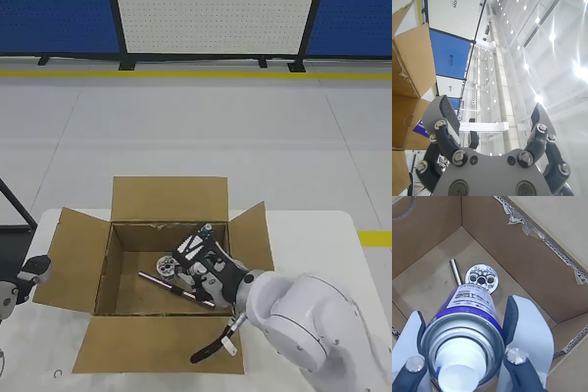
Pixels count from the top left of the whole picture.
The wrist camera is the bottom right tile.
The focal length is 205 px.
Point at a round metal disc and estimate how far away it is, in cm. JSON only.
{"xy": [482, 277], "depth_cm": 36.0}
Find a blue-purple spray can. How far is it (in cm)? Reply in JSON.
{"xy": [471, 302], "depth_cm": 11.2}
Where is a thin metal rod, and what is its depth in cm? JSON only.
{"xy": [455, 271], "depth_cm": 40.4}
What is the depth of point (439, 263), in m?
0.423
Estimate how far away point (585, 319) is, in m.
0.274
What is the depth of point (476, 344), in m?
0.091
